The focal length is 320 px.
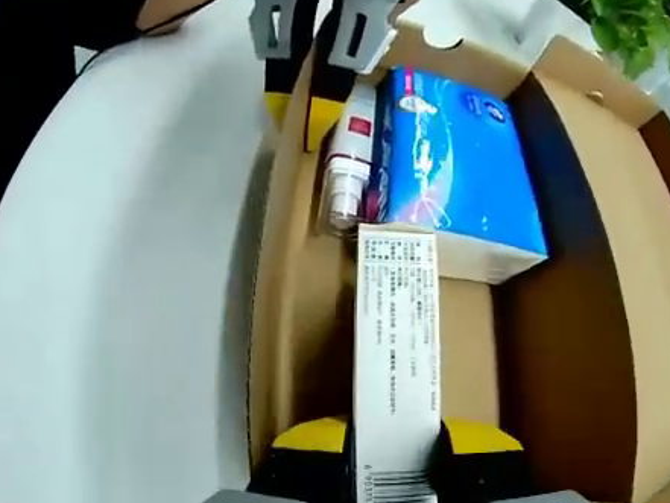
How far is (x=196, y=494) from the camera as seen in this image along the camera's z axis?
12.1cm

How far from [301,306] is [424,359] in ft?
0.31

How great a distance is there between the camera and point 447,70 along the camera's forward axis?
0.19 meters

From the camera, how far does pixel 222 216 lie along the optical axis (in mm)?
190

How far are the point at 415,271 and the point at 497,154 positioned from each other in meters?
0.12

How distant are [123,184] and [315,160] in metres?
0.14

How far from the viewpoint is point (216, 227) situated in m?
0.19

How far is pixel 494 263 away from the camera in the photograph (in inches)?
6.64

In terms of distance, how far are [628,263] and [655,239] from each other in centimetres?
6.1

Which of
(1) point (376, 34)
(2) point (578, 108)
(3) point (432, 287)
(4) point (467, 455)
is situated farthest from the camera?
(2) point (578, 108)

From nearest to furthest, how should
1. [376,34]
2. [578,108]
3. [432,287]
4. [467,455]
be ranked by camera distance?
[467,455] < [432,287] < [376,34] < [578,108]

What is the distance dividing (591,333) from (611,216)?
0.07m

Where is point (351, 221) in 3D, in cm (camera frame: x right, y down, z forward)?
(0.9, -1.7, 17.7)

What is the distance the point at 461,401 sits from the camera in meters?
0.16

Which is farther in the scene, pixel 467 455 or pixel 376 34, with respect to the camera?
pixel 376 34

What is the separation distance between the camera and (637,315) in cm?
10.4

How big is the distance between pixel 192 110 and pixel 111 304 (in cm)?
16.0

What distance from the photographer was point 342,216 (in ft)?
0.58

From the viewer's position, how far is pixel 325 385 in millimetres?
159

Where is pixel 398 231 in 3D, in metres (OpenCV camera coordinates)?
(0.021, -0.007, 0.106)

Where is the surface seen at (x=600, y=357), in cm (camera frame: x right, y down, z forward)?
(13.0, 5.1, 11.2)

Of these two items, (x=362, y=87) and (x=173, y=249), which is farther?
(x=362, y=87)
